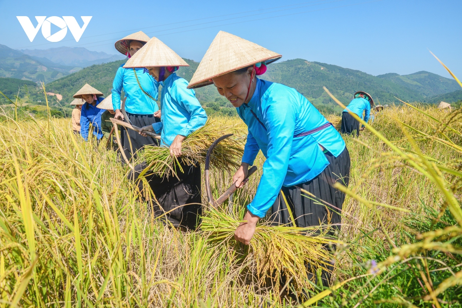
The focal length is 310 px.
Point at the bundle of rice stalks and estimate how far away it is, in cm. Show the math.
Position in the image: (277, 249)
Endpoints: (201, 224), (328, 264)
Apparent span = √((328 − 201)² + (264 − 224)²) = 133 px
Actual span ≈ 59.6 cm
Depth = focal length × actual span / apparent span = 310 × 59.6 / 133 = 138.9 cm
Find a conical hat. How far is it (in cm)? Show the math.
Position in the image: (229, 57)
Endpoints: (187, 86), (274, 52)
Apparent span = √((274 − 187)² + (86 − 52)²) = 93 px
Actual span ≈ 41.8 cm
Depth = focal length × actual span / apparent span = 310 × 41.8 / 93 = 139.3 cm
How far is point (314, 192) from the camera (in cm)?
147.2
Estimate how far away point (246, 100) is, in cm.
140.5
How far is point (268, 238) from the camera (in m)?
1.396
